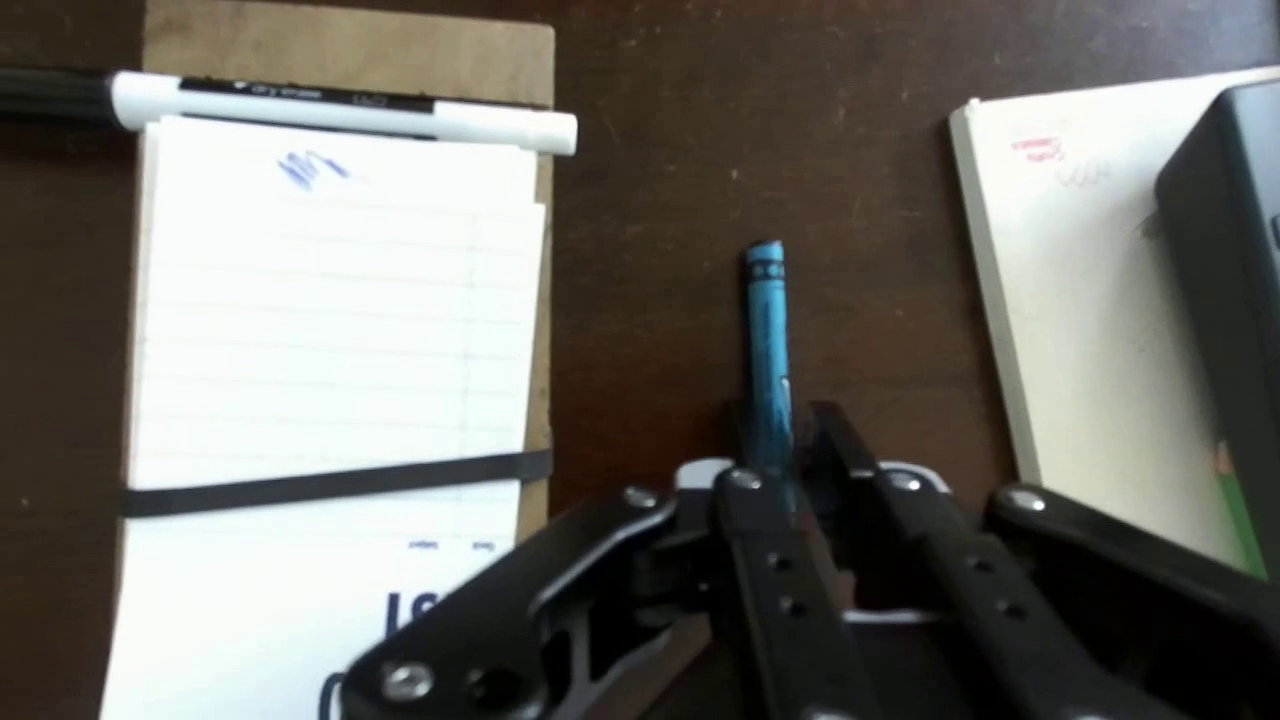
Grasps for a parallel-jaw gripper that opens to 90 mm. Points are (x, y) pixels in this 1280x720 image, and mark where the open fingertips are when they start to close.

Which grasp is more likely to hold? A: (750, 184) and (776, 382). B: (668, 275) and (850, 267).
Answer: B

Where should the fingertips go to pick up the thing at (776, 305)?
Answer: [[743, 185], [779, 499]]

